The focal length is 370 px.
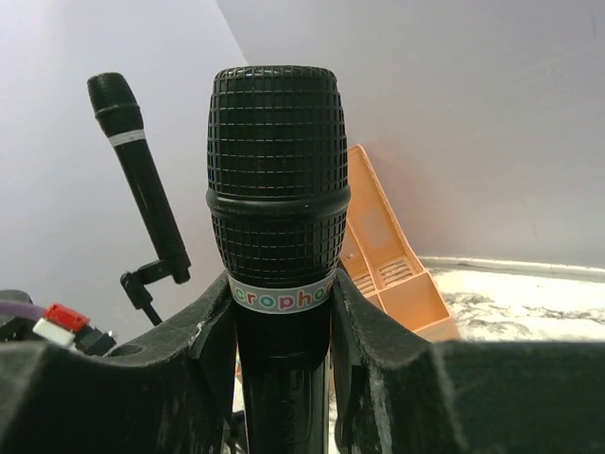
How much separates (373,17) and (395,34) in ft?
0.157

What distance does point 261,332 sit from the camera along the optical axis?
0.372 ft

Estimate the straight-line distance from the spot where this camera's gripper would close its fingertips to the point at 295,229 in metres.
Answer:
0.053

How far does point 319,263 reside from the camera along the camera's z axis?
109 millimetres

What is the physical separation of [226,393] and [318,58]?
2.388 ft

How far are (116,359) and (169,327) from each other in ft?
0.082

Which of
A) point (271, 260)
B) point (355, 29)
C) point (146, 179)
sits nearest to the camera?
point (271, 260)

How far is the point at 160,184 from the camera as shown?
41.7cm

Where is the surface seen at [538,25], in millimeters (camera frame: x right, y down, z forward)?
(274, -241, 431)

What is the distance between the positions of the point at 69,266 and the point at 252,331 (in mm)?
712

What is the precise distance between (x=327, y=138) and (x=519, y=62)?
49.2cm

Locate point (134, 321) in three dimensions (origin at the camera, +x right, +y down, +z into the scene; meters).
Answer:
(-0.344, 0.184, 0.742)

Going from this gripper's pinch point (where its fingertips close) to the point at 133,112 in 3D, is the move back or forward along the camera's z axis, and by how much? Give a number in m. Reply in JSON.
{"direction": "forward", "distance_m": 0.243}

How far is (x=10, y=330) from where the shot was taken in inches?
8.24

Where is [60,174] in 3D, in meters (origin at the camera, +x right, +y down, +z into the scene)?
(-0.455, -0.102, 0.679)

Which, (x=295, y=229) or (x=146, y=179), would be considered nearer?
(x=295, y=229)

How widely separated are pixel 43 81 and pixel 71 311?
0.675 m

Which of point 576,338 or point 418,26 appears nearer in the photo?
point 576,338

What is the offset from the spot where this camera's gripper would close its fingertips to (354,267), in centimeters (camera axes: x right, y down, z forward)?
(11.5, 6.5, 69.0)

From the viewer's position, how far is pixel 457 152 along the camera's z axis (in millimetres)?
606

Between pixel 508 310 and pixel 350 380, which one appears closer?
pixel 350 380

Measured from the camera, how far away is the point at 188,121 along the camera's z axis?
31.69 inches

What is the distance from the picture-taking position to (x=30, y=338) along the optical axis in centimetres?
21.6

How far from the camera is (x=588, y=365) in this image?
0.106ft

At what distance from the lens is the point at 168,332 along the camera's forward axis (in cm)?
8.5

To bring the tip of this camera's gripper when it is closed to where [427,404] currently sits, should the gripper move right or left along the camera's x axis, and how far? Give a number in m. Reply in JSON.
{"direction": "right", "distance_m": 0.020}

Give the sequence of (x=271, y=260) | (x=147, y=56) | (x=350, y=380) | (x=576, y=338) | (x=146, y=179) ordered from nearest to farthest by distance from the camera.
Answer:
(x=350, y=380)
(x=271, y=260)
(x=146, y=179)
(x=576, y=338)
(x=147, y=56)
